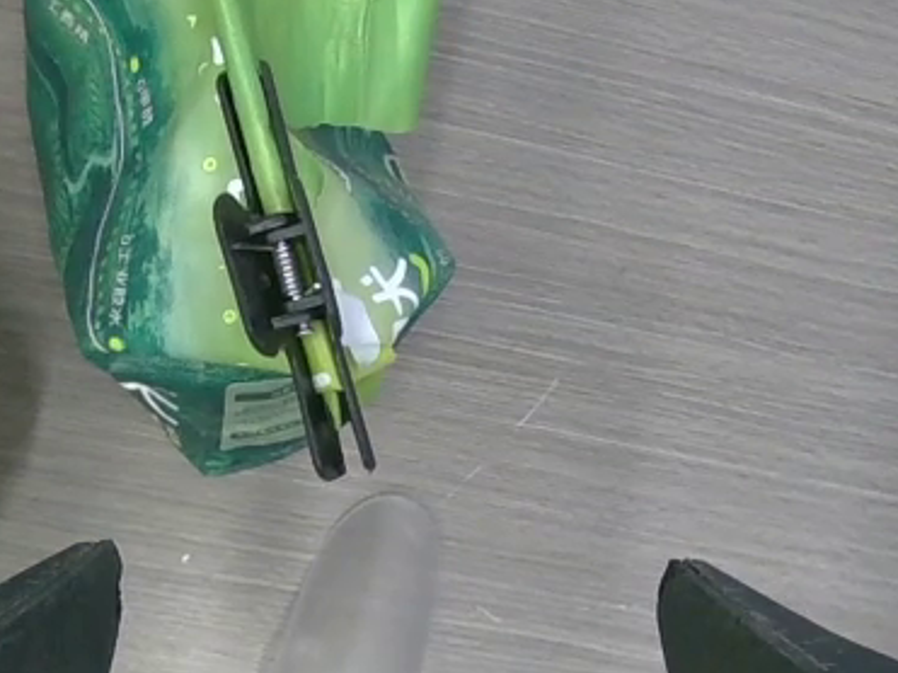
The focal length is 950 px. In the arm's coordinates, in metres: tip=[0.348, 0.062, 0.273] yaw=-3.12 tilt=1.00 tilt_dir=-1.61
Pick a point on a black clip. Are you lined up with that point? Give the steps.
Black clip: pixel (284, 279)
Where the gripper would land, going straight down: (332, 576)
Offset right in the image: about -0.019 m
Offset up in the image: about 0.066 m
Image right, in the arm's axes = (cos(yaw), sin(yaw)) = (cos(-3.12), sin(-3.12)) = (-1.000, -0.022)
Image up, in the arm's axes = (-sin(yaw), cos(yaw)) = (0.022, -1.000)
Move = offset right * image right + offset up * image up = -0.019 * (-1.000, -0.022) + 0.066 * (0.022, -1.000) = (0.020, -0.066) m
Goal = tip + move = (0.348, 0.062) + (0.020, -0.066) = (0.368, -0.004) m
Length of the move = sqrt(0.020^2 + (-0.066)^2) = 0.069 m
Lined up (within 0.02 m)? 0.069 >= 0.02, so no
